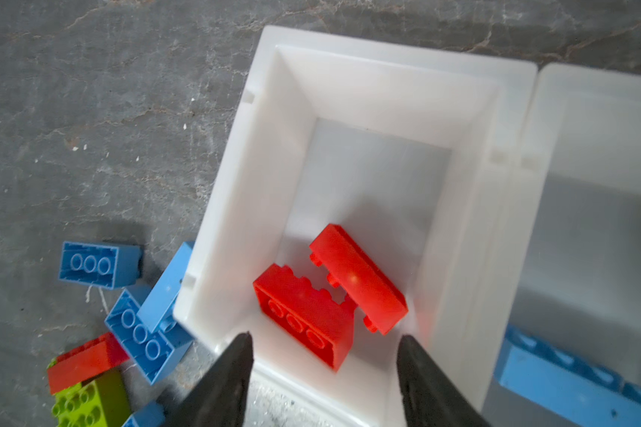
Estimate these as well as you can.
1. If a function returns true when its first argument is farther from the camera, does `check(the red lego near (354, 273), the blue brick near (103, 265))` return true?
No
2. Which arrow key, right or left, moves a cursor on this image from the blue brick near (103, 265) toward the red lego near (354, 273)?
Right
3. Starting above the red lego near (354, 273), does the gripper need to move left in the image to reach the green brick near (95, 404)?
Yes
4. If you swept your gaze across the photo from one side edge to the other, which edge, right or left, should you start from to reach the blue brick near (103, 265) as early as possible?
Left
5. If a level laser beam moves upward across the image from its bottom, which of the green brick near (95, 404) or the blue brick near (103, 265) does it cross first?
The green brick
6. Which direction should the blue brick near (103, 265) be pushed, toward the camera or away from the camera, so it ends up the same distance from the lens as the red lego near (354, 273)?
Toward the camera
